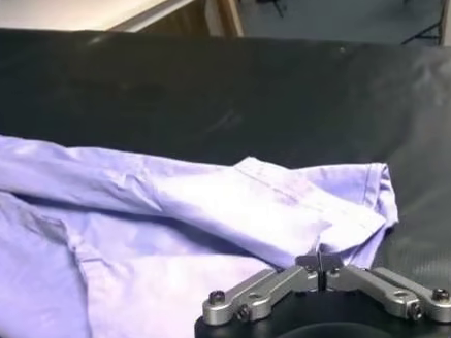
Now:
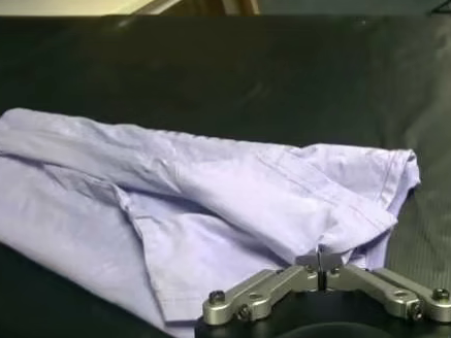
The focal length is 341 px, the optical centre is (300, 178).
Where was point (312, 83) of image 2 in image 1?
[286, 111]
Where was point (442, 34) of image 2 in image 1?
[420, 65]
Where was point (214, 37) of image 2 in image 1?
[189, 58]
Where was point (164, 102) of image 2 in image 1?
[129, 126]
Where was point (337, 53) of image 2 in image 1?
[314, 80]
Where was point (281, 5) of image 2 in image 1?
[268, 25]
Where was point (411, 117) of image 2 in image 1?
[386, 152]
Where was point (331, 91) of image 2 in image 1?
[305, 120]
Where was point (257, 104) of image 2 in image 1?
[227, 132]
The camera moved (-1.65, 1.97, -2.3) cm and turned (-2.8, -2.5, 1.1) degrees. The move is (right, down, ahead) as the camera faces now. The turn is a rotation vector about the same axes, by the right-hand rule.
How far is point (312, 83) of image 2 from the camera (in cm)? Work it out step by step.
Same point in image 1: (286, 111)
Lens distortion: small
With the camera's turn undone = (286, 111) rotated by (2.8, 2.5, -1.1) degrees = (299, 94)
Parallax in x = 299 − 312 = -13 px
Pixels from centre = 299 − 300 = -1 px
Depth = (focal length × move right − pixels from centre × move ahead) ÷ parallax = (341 × (-1.65) − (-1) × (-2.3)) ÷ (-13) = (-562.65 − 2.3) ÷ (-13) = -564.95 ÷ (-13) = 43.5 cm
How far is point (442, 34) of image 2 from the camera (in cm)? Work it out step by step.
Same point in image 1: (420, 65)
Lens distortion: small
With the camera's turn undone = (420, 65) rotated by (2.8, 2.5, -1.1) degrees = (437, 42)
Parallax in y = 42 − 34 = 8 px, too small to triangulate
Depth by eye ≈ 47.3 cm
